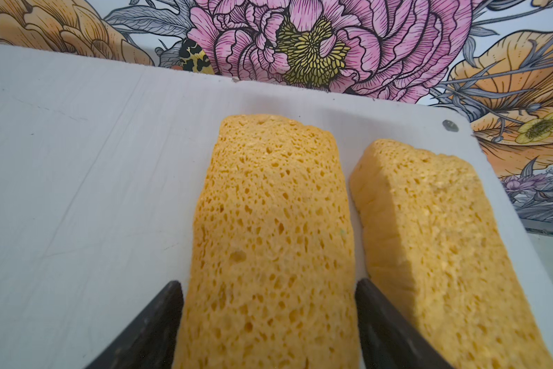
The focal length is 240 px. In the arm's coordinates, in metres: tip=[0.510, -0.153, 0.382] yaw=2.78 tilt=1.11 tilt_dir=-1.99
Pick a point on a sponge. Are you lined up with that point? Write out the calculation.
Sponge: pixel (270, 321)
Going straight down, the gripper lands at: (268, 296)
Gap right in the image ≈ -0.001 m
Gap up in the image ≈ -0.009 m
Image right, in the arm's axes = (cos(yaw), sin(yaw)) = (cos(2.78), sin(2.78)) = (-0.935, 0.354)
Image up, in the arm's axes = (-sin(yaw), cos(yaw)) = (-0.354, -0.935)
Move = gap right * image right + gap up * image up = -0.001 * (-0.935, 0.354) + (-0.009) * (-0.354, -0.935) = (0.004, 0.008) m
Goal = tip + move = (0.510, -0.153) + (0.004, 0.008) = (0.514, -0.145) m
Distance to move = sqrt(0.004^2 + 0.008^2) = 0.009 m
Lined up (within 0.02 m)? 0.009 < 0.02, so yes
